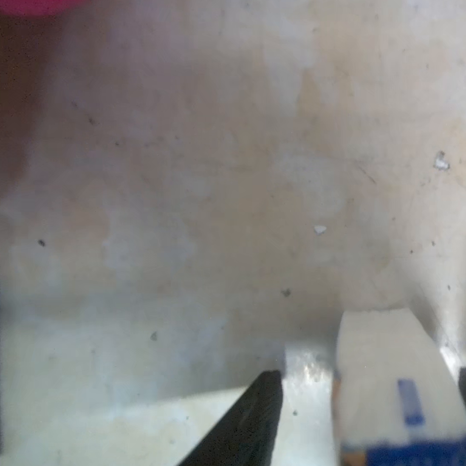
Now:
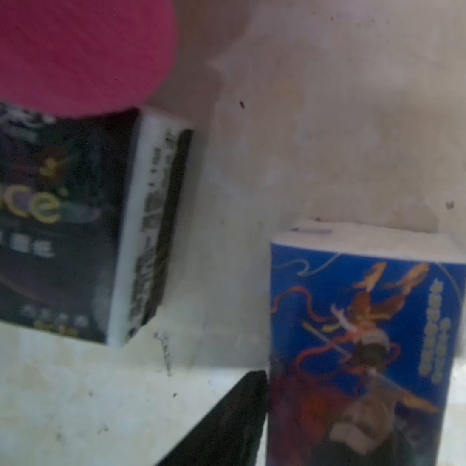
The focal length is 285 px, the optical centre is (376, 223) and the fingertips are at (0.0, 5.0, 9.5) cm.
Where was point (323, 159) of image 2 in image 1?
[143, 277]
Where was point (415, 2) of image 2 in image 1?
[200, 114]
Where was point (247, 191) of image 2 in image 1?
[71, 324]
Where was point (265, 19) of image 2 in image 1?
[45, 157]
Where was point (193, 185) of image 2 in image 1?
[9, 331]
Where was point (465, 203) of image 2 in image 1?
[301, 288]
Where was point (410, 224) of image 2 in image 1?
[251, 319]
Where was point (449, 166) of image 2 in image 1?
[275, 257]
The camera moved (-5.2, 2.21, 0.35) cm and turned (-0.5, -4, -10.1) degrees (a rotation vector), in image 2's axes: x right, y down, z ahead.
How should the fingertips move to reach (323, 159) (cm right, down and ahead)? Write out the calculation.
Same point in image 1: (143, 277)
Lens distortion: small
Without the rotation = (143, 277) rotated by (0.5, 4, 10.1) degrees = (169, 234)
Disparity in x = 169 - 323 = -154 px
Pixels from centre = 169 - 376 = -207 px
Depth = (focal length · move right - pixels from centre · move ahead) / disparity = (285 · (-5.2) - (-207) · 0.35) / (-154) = (-1482 - (-72.45)) / (-154) = -1409.55 / (-154) = 9.2 cm
Right of the camera ≈ -1.7 cm
Down from the camera ≈ -1.9 cm
From the fingertips = (right, down, depth) - fingertips = (-1.7, -1.9, 9.2) - (0.0, 5.0, 9.5) = (-1.7, -6.9, -0.3) cm
Between the fingers? no
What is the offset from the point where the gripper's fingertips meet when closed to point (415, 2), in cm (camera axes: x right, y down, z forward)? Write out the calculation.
Same point in image 1: (200, 114)
Lens distortion: small
Without the rotation = (200, 114) rotated by (0.5, 4, 10.1) degrees = (247, 89)
Disparity in x = 247 - 415 = -168 px
Pixels from centre = 247 - 376 = -129 px
Depth = (focal length · move right - pixels from centre · move ahead) / disparity = (285 · (-5.2) - (-129) · 0.35) / (-168) = (-1482 - (-45.15)) / (-168) = -1436.85 / (-168) = 8.6 cm
Right of the camera ≈ 1.2 cm
Down from the camera ≈ -6.3 cm
From the fingertips = (right, down, depth) - fingertips = (1.2, -6.3, 8.6) - (0.0, 5.0, 9.5) = (1.2, -11.3, -0.9) cm
Between the fingers? no
